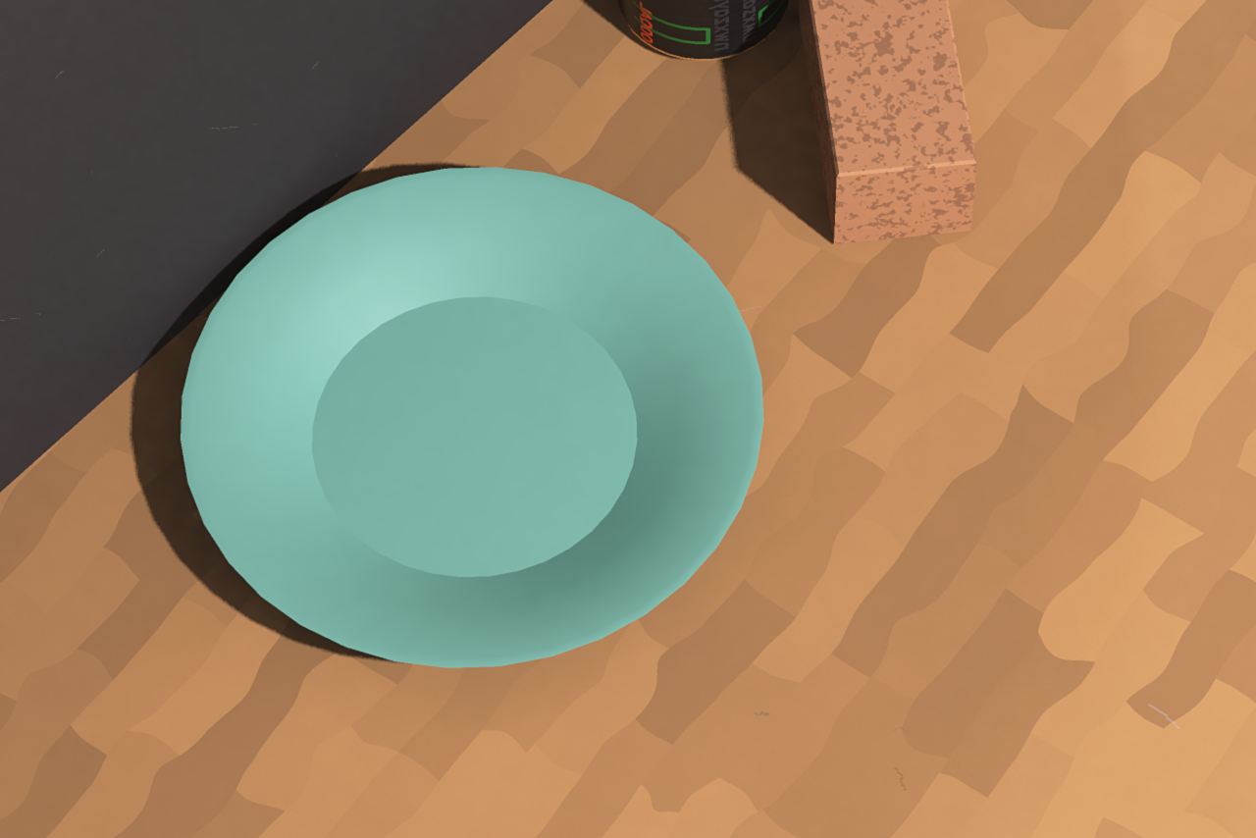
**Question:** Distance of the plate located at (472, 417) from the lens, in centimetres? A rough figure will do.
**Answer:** Its depth is about 121cm.

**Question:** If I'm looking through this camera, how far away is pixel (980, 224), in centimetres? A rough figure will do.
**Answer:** Maybe 125cm.

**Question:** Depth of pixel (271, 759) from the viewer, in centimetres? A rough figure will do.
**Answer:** Depth: 116cm.

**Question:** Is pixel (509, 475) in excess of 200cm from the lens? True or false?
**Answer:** False

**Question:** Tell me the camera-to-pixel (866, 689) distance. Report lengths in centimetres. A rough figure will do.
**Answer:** I'd say 117cm.

